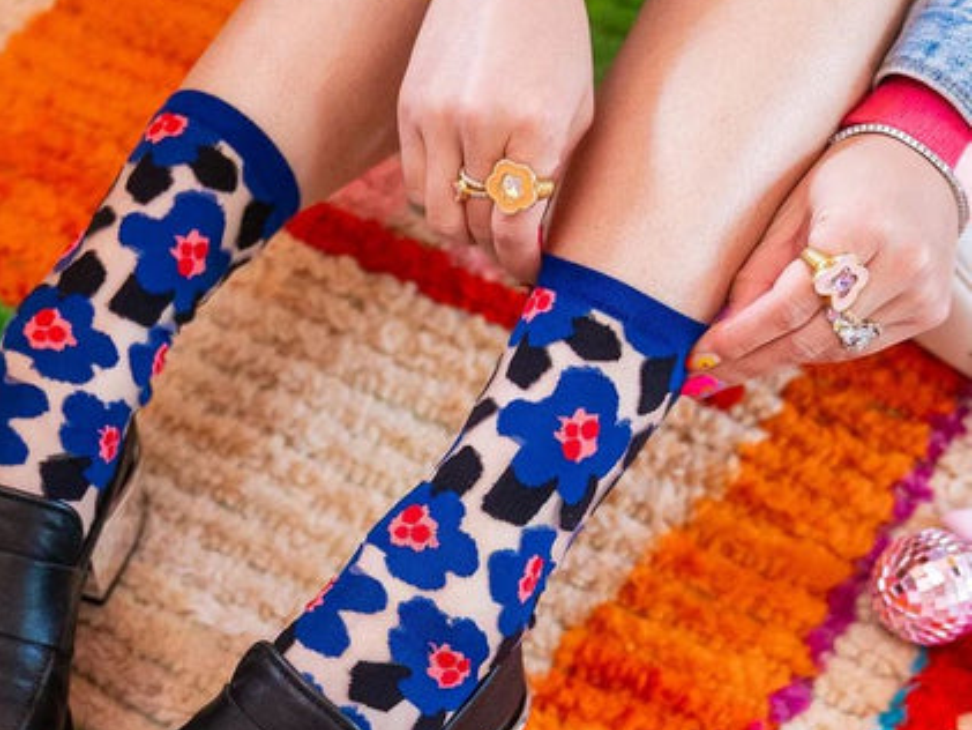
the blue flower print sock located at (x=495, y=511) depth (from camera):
88.6 cm
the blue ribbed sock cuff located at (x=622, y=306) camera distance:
89.1 cm
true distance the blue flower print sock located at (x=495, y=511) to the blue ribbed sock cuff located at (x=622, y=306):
9.7 cm
